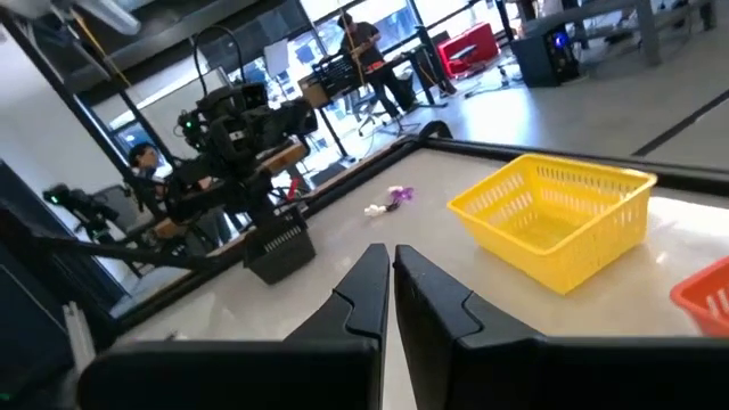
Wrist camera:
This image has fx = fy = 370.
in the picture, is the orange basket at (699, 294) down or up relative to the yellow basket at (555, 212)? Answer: down
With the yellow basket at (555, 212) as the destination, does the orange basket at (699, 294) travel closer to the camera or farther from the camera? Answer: farther
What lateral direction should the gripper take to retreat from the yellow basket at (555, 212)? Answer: left
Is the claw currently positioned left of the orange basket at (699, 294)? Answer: yes
